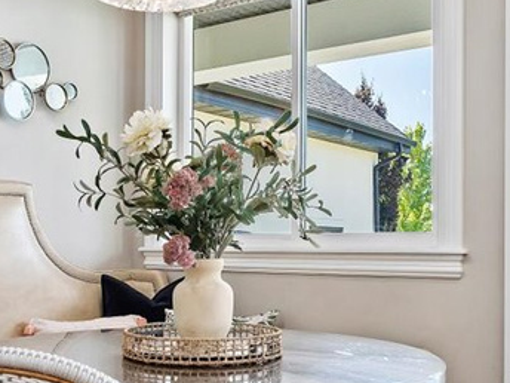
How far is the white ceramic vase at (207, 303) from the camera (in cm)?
186.8
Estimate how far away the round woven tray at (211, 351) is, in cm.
176.0
